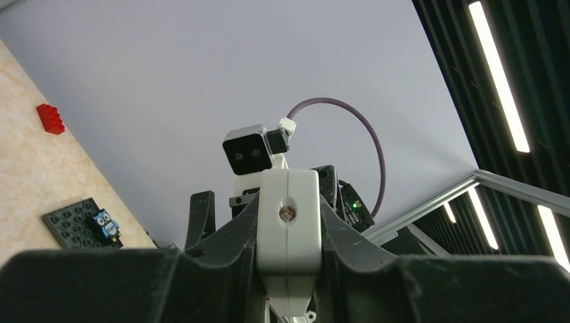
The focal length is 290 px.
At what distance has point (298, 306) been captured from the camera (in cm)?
12.3

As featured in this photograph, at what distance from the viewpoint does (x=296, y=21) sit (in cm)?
76.4

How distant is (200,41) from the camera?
74.8 cm

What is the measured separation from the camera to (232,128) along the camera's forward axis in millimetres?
801

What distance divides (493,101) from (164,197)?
250.9 cm

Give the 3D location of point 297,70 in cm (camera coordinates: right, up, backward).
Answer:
(2.1, 24.8, -79.0)

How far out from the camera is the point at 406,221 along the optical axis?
906 millimetres

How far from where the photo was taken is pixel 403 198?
906mm

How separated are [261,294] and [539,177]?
2.853 m

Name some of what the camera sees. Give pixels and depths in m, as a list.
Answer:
- black studded plate (82,223): 0.567 m

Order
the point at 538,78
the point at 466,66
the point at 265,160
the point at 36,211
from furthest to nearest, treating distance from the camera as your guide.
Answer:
1. the point at 466,66
2. the point at 538,78
3. the point at 36,211
4. the point at 265,160

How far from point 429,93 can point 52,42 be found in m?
1.011

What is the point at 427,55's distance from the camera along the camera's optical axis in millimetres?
819

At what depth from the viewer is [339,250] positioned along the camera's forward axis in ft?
0.251

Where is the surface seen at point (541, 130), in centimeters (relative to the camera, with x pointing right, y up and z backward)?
(176.2, 21.9, -201.0)

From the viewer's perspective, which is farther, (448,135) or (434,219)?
(434,219)

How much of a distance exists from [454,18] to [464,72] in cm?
44.8

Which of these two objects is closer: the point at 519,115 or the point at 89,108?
the point at 89,108
